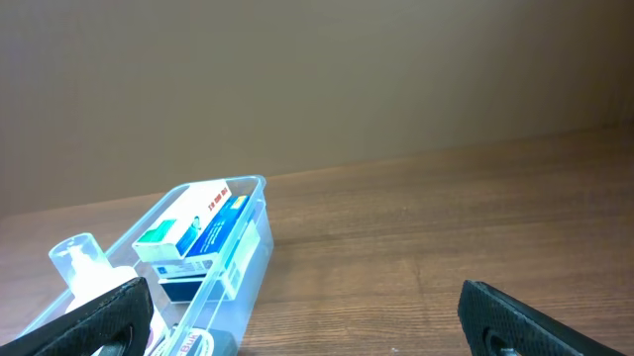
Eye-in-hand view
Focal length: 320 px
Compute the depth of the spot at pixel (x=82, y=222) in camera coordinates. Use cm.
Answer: Roughly 62 cm.
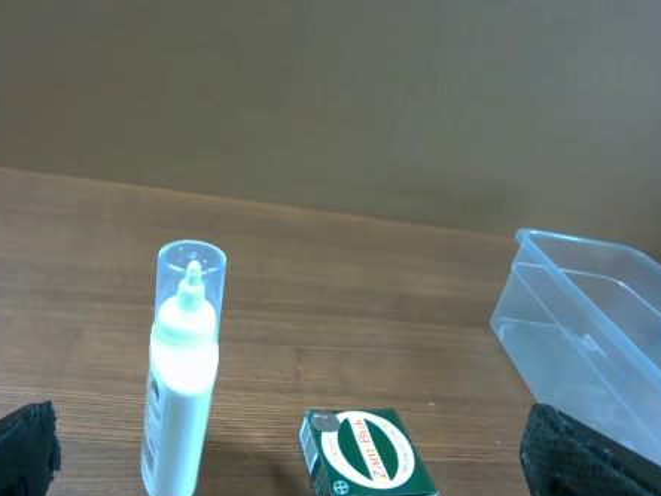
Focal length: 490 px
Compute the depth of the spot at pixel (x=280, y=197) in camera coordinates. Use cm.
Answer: Roughly 62 cm.
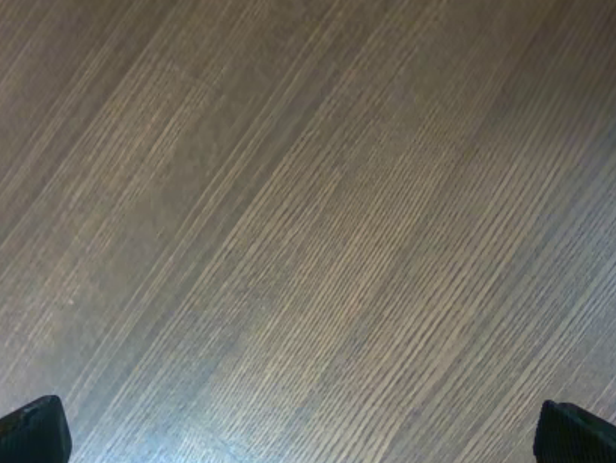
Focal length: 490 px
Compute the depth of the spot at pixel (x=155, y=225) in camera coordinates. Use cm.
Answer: Roughly 30 cm.
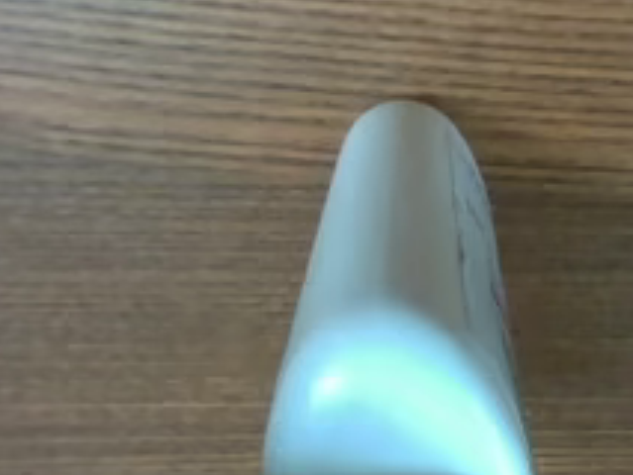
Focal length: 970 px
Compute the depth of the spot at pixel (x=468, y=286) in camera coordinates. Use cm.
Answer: Roughly 12 cm.
